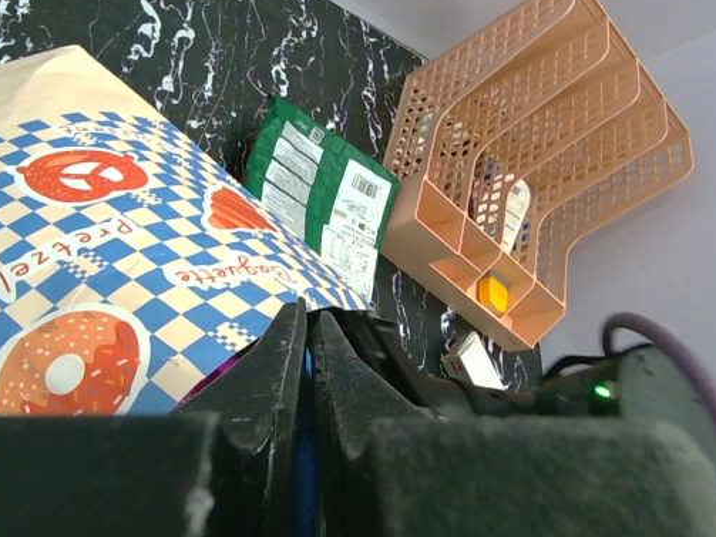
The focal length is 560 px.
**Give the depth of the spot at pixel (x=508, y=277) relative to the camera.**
800 mm

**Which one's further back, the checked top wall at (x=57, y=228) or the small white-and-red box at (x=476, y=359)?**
the small white-and-red box

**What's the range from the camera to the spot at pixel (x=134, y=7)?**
550 mm

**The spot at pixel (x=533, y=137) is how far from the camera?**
842 mm

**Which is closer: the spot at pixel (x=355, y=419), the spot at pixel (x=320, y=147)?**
the spot at pixel (x=355, y=419)

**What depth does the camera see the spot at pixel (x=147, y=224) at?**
217 mm

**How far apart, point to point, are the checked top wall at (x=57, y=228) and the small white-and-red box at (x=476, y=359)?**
622 mm

